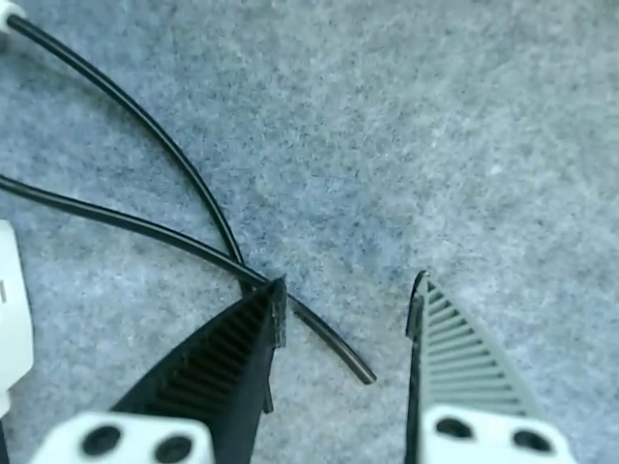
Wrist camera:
pixel [280, 406] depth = 13.8cm
line length pixel [515, 115] to pixel [280, 406] = 11.1cm
lens-to-pixel [367, 68] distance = 11.9cm
distance from camera to pixel [37, 424] = 13.8cm
nearer to lens (pixel [434, 353] / pixel [328, 81]) = Pixel [434, 353]
